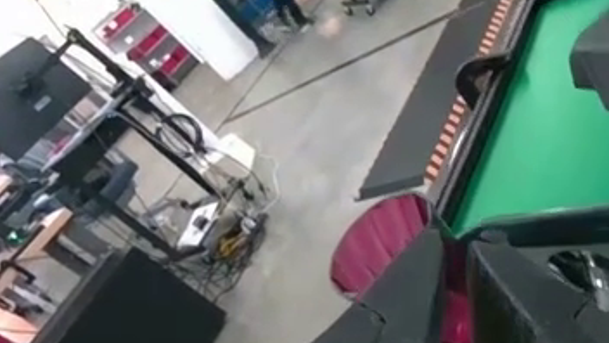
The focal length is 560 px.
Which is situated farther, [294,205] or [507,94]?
[294,205]

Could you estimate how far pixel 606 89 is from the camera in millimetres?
194

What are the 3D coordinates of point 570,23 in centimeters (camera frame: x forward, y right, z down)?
(63.5, 32.3, -18.1)

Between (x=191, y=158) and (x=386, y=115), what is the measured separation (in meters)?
1.269

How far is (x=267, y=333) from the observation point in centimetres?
245.1

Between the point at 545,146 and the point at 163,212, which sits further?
the point at 163,212

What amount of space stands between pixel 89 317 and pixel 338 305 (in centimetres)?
103.7

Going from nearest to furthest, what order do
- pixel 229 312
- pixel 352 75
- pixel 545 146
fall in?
1. pixel 545 146
2. pixel 229 312
3. pixel 352 75

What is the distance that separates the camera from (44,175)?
3312 millimetres

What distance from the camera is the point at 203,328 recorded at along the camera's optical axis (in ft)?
9.020

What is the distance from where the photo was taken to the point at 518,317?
0.067m

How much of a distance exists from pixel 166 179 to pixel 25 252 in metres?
1.528

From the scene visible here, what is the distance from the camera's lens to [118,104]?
3.353 m

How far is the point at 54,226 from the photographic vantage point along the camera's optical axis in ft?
9.043

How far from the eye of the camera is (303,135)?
3820 mm

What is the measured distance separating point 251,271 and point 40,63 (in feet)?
5.086

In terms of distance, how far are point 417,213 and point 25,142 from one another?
9.612ft

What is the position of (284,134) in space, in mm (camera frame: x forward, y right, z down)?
(4080, -125, -266)

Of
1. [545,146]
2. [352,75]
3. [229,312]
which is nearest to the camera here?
[545,146]

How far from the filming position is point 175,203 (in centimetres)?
389.7

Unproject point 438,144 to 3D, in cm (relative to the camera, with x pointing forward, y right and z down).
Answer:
(236.2, 58.0, -11.5)
